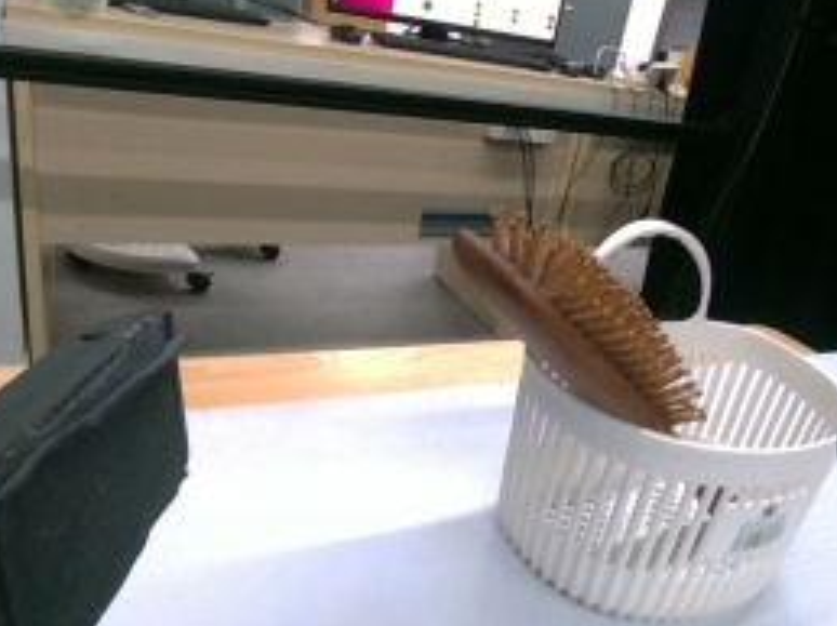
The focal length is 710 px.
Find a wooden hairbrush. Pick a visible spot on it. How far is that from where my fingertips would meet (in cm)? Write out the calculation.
Where the fingertips would meet: at (495, 338), depth ≈ 11.4 cm
Wooden hairbrush: at (585, 322), depth ≈ 25.5 cm
Ahead = object depth - fingertip depth = 25.5 - 11.4 = 14.1 cm
Right of the fingertips ≈ 4.5 cm
Down from the fingertips ≈ 0.4 cm
Distance = √(ahead² + right² + down²) = √(14.1² + 4.5² + 0.4²) = 14.8 cm
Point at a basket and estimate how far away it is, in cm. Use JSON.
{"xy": [650, 517], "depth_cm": 29.0}
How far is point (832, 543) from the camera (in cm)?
39.4
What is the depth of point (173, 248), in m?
1.90
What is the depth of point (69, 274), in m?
1.89
